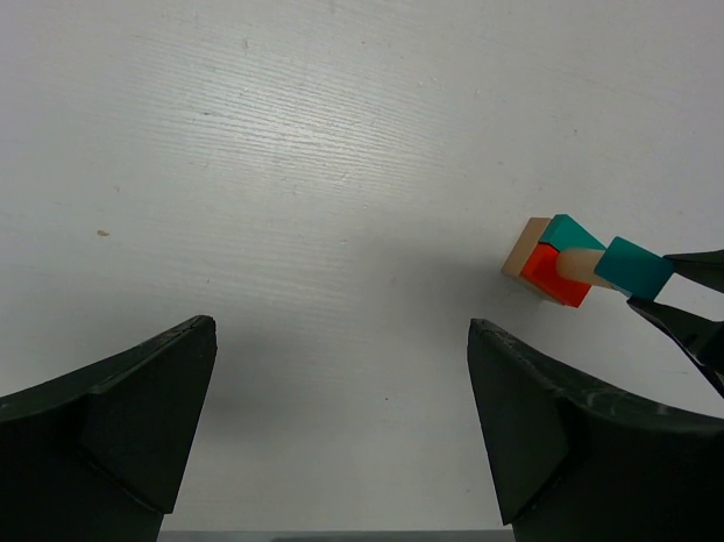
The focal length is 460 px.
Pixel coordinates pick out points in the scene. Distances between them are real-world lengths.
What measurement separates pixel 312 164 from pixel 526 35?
0.190 metres

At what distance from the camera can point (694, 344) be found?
0.186 m

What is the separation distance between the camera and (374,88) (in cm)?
31.9

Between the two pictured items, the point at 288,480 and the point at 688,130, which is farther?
the point at 688,130

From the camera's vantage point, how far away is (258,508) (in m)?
0.338

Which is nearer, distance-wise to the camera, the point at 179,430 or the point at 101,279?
the point at 179,430

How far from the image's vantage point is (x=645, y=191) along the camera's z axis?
0.386m

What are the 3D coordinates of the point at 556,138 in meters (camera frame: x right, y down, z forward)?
(0.153, -0.104, 0.360)

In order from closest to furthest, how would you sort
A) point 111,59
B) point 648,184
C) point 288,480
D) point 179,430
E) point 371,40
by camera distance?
1. point 179,430
2. point 111,59
3. point 371,40
4. point 288,480
5. point 648,184

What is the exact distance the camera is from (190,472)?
1.055 feet

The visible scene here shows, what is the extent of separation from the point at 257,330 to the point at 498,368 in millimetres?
232

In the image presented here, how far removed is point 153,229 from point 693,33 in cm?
44.9

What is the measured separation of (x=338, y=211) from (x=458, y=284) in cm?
10.9

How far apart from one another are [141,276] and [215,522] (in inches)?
7.47

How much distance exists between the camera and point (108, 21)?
0.274 meters

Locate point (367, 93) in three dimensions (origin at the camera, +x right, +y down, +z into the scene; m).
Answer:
(0.004, -0.123, 0.319)

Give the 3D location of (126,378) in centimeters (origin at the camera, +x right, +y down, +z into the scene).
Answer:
(-4.9, 2.2, 9.3)

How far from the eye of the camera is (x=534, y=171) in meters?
0.358

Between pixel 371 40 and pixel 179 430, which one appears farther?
pixel 371 40

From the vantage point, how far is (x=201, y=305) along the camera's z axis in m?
0.309

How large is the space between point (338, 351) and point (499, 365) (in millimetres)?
231

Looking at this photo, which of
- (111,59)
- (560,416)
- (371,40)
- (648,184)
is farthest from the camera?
(648,184)

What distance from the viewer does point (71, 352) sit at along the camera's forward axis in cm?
29.2
